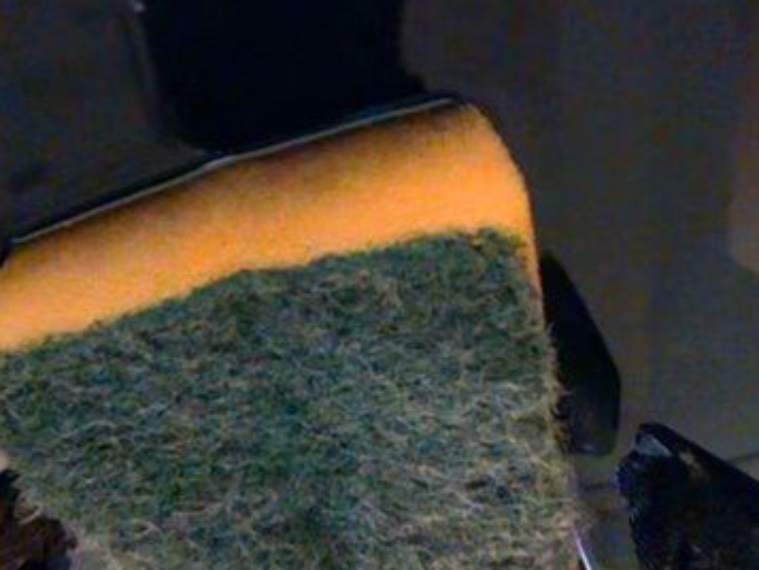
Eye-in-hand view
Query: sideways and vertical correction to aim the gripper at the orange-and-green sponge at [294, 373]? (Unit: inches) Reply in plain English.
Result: 0.1 inches to the left and 1.2 inches up, roughly.
